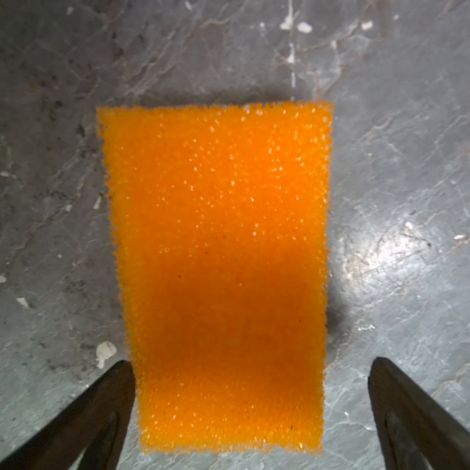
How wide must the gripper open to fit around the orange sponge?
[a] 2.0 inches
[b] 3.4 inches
b
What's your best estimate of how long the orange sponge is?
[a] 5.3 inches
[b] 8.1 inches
a
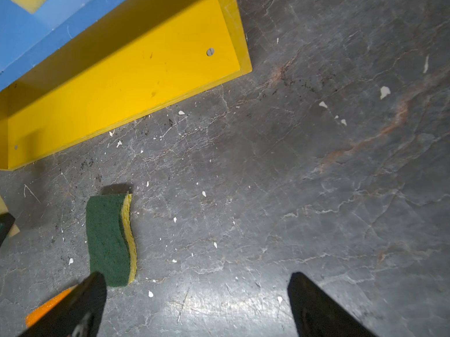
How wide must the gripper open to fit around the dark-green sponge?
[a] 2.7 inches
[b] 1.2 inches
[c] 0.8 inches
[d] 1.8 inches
a
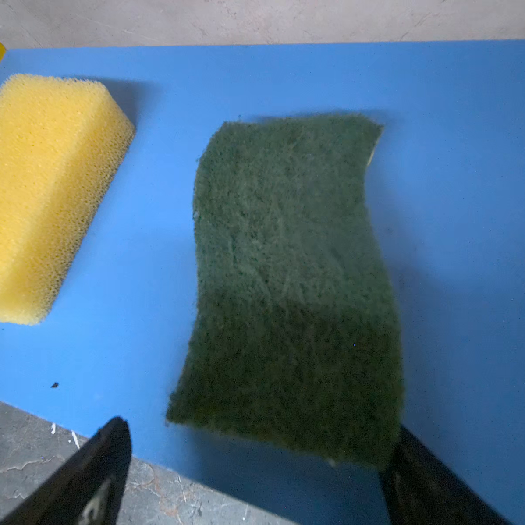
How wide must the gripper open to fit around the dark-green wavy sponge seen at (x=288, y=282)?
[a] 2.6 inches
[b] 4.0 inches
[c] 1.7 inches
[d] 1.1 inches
a
